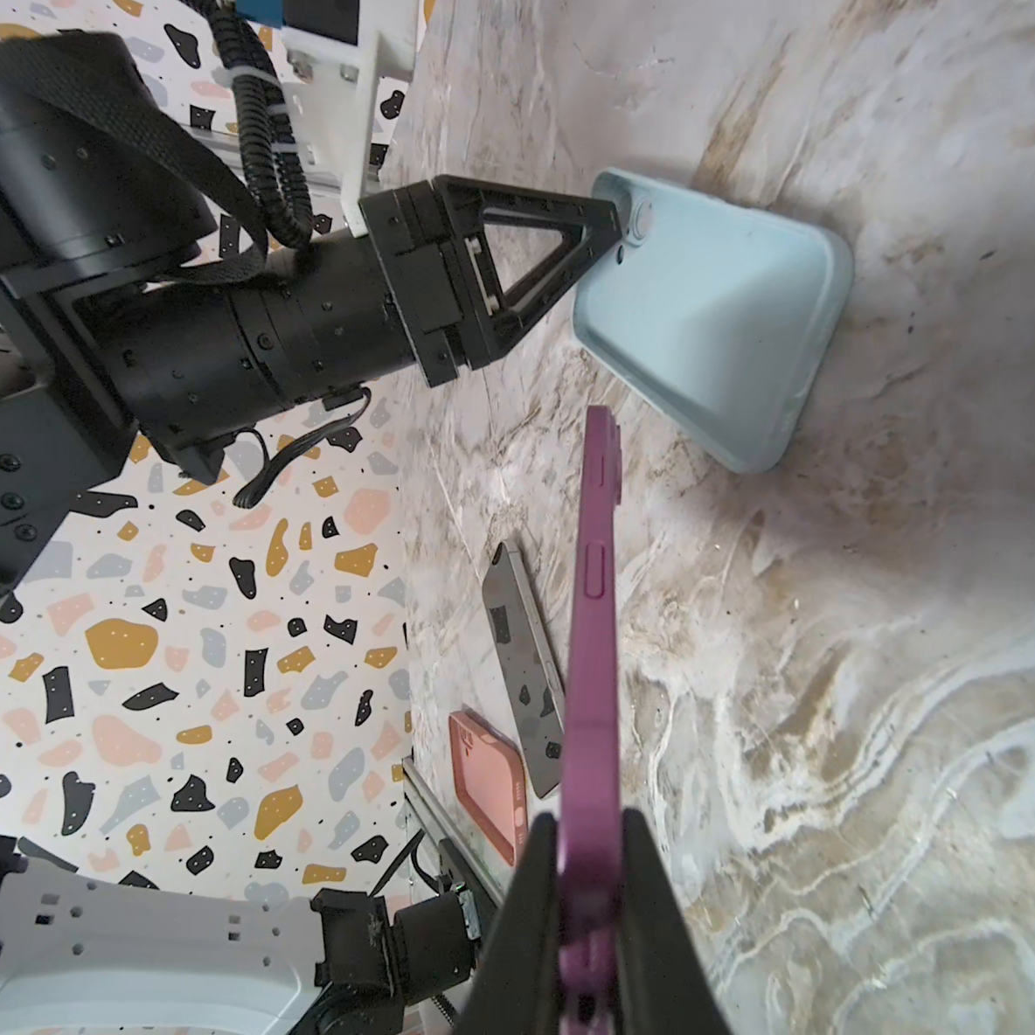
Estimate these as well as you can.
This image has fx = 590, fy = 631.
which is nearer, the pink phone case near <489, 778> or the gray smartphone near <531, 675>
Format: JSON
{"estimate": "gray smartphone"}
